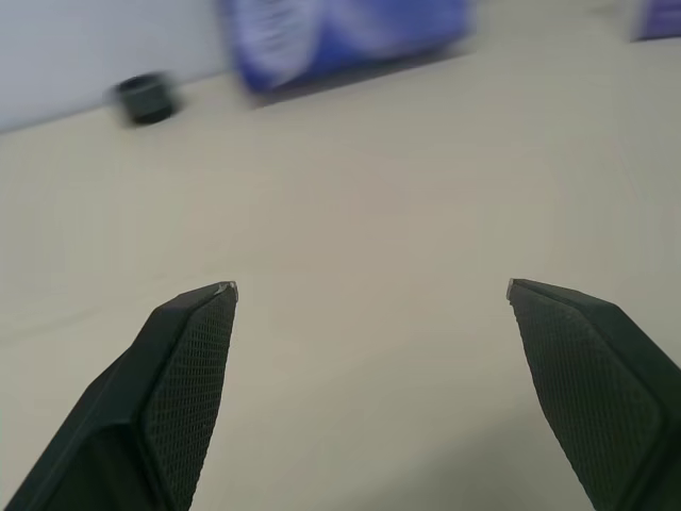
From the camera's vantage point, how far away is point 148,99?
0.43 m

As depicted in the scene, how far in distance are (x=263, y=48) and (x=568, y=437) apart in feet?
1.31

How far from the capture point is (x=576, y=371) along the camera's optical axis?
7.4 centimetres

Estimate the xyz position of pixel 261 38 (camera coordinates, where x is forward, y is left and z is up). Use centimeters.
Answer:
(38.4, 7.4, 20.3)

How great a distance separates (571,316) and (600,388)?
0.01m

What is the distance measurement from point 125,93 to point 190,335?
1.422 feet

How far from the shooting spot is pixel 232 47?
1.246ft

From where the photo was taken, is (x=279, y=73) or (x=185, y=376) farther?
(x=279, y=73)

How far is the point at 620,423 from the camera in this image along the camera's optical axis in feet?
0.21

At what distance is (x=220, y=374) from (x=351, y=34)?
1.296 feet

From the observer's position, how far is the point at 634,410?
0.06 m

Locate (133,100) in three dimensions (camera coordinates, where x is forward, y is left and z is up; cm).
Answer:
(42.2, 21.2, 16.0)

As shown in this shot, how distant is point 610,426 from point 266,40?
1.340 feet

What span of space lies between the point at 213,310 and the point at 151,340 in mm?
18

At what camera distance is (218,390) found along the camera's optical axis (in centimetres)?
8.8

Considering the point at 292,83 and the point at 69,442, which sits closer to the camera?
the point at 69,442

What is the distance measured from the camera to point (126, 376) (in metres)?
0.06

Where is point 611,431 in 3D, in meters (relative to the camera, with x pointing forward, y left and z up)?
(0.066, -0.043, -0.028)

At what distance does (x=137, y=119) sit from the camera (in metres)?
0.43

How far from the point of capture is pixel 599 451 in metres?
0.07
